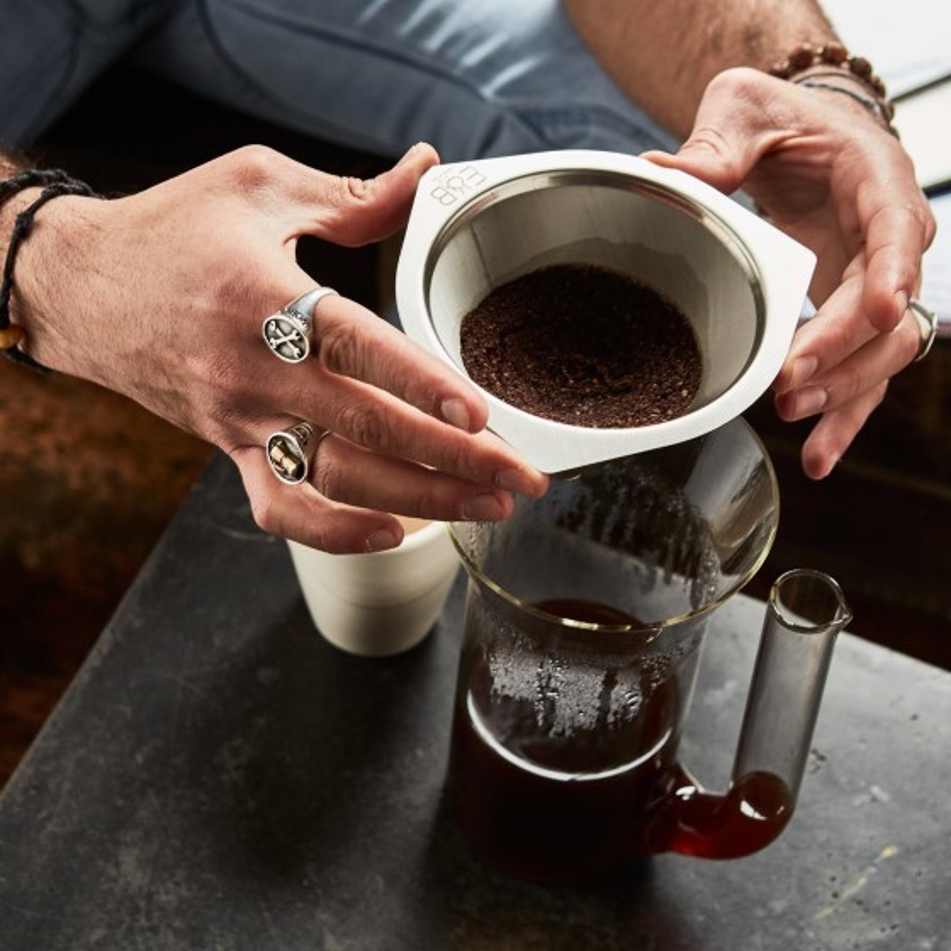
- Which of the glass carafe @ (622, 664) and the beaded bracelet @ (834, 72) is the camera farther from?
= beaded bracelet
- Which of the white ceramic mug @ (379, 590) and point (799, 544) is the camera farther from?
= point (799, 544)
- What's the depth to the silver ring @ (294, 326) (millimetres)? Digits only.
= 671
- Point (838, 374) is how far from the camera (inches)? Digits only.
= 29.8
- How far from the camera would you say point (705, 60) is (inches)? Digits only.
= 38.9
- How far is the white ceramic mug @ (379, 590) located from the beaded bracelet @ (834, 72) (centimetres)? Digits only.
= 29.7
